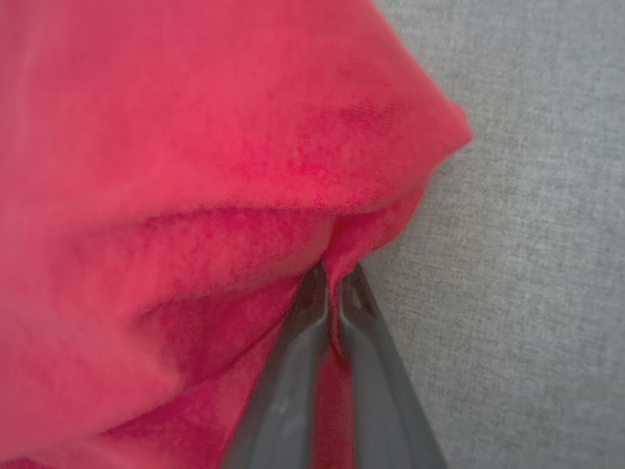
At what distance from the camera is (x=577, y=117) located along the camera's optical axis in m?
0.089

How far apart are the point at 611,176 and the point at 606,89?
2.8 cm

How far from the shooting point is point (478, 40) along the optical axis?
0.103 metres

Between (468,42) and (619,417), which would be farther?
(468,42)

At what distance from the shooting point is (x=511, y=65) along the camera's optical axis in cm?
9.8

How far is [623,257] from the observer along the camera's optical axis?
3.07 inches

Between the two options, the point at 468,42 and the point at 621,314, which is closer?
the point at 621,314

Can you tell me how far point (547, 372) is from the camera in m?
0.078

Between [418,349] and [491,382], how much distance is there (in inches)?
0.85

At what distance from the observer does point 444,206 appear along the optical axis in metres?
0.095

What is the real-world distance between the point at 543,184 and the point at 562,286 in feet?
0.098

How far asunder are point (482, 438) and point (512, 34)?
12.5cm

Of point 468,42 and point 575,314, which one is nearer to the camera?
point 575,314

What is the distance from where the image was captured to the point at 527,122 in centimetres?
9.3

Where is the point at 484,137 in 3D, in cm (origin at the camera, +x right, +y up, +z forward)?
(5.3, 3.0, 9.6)

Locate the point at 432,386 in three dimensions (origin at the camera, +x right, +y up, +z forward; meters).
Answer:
(0.035, -0.044, 0.086)

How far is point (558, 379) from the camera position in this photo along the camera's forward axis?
7.7cm
